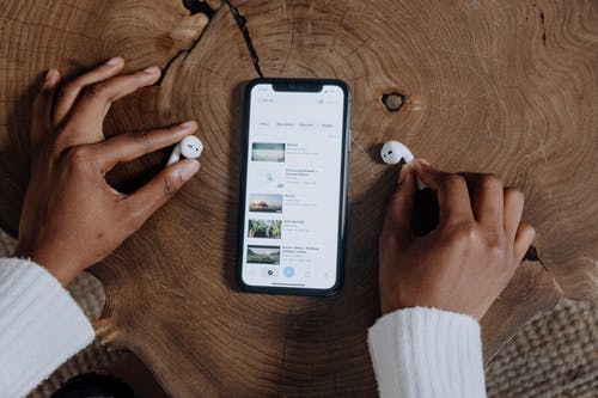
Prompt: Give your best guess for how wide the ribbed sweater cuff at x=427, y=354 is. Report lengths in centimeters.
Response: Maybe 7 cm.

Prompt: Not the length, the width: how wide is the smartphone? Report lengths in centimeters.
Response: Around 7 cm across.

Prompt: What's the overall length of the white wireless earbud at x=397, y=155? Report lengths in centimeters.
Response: 4 cm.

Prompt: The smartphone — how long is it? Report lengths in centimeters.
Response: Best guess, 15 cm.

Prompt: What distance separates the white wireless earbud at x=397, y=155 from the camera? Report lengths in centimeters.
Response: Somewhere near 62 cm.

